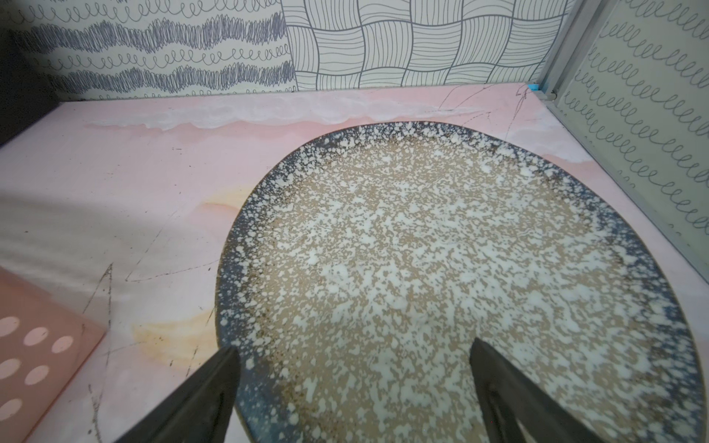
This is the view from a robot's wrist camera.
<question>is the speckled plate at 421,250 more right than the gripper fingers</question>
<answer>yes</answer>
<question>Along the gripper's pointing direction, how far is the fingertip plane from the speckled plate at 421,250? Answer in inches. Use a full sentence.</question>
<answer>The forward distance from the fingertips along the gripper's pointing direction to the speckled plate at 421,250 is 3.6 in.</answer>
